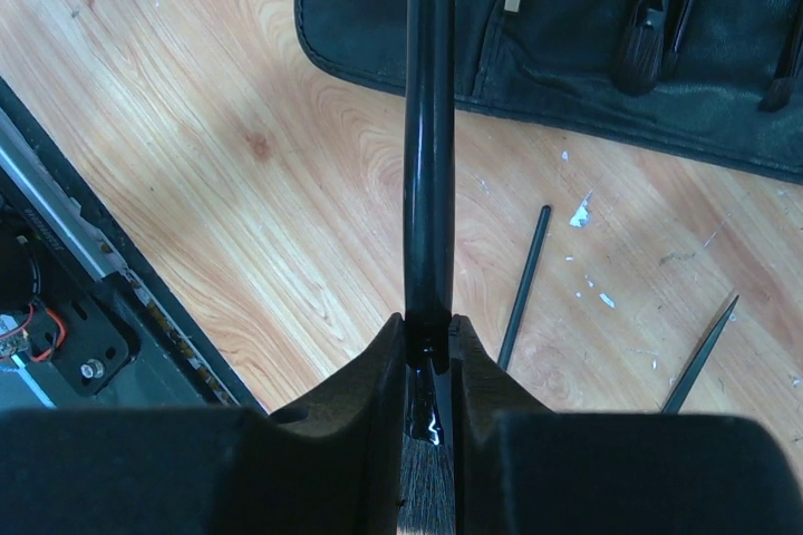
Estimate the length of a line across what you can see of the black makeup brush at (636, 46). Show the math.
Physical size ~ 1.6 cm
Endpoints: (620, 44), (662, 49)
Size in the image = sqrt((662 - 620)**2 + (49 - 44)**2) = 42 px
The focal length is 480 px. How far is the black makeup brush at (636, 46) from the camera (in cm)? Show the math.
Depth = focal length * physical size / size in the image = 480 * 1.6 / 42 = 18.3 cm
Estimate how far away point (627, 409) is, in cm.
23.5
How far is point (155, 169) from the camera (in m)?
0.284
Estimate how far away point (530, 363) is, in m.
0.245
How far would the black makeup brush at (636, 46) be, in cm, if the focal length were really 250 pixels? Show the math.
Depth = focal length * physical size / size in the image = 250 * 1.6 / 42 = 9.5 cm
